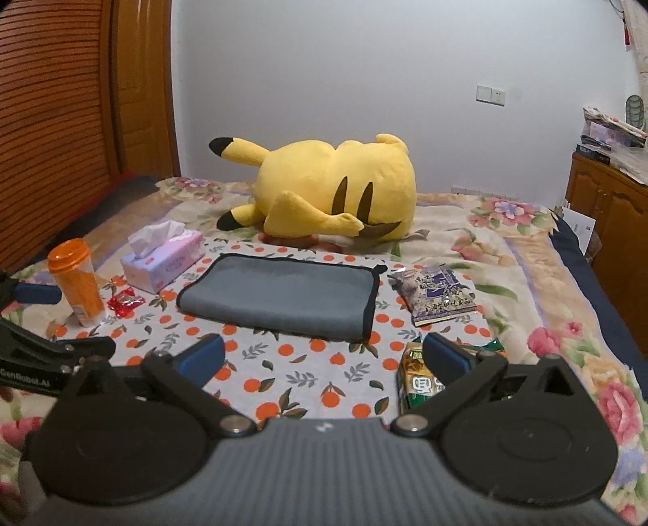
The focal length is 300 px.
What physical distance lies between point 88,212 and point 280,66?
1.304m

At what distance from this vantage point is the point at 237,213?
75.0 centimetres

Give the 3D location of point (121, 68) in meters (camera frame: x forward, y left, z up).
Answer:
(1.114, 1.155, 1.113)

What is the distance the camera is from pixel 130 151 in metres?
1.390

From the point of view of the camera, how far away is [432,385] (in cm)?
28.2

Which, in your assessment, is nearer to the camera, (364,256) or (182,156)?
(364,256)

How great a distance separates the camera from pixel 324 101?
1.490m

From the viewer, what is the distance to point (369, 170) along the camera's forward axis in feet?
1.993

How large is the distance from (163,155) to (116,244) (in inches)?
54.35

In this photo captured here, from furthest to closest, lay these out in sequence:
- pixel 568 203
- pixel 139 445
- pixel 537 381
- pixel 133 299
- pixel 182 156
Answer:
1. pixel 182 156
2. pixel 568 203
3. pixel 133 299
4. pixel 537 381
5. pixel 139 445

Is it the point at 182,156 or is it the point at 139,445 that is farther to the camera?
the point at 182,156

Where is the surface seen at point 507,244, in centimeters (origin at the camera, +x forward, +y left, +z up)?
(68.1, -47.5, 5.5)

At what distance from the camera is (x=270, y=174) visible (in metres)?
0.650

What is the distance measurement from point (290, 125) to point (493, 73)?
1.199 metres

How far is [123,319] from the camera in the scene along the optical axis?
1.339ft

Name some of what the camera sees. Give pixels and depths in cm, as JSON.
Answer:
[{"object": "cloth", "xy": [283, 388], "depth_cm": 32.6}]

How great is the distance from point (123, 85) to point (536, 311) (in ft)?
6.663

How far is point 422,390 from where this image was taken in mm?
278
